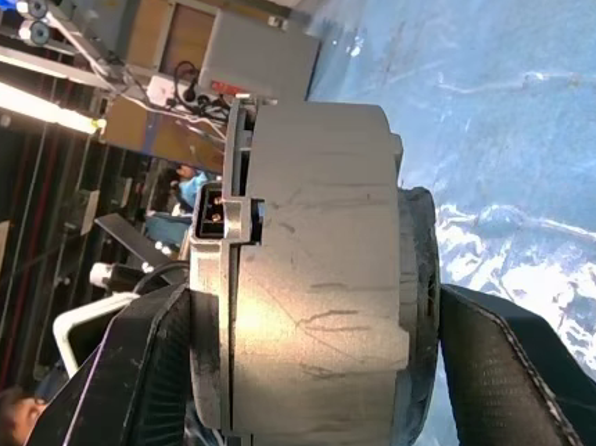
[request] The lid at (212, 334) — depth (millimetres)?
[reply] 94 mm.
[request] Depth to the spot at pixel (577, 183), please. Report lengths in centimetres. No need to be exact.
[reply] 21 cm.
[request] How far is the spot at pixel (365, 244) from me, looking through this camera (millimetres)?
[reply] 90 mm.
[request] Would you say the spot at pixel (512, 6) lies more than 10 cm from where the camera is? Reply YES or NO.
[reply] YES.
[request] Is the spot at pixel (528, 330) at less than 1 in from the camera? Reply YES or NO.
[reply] NO.
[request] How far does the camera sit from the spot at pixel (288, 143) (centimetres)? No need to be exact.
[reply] 10 cm.
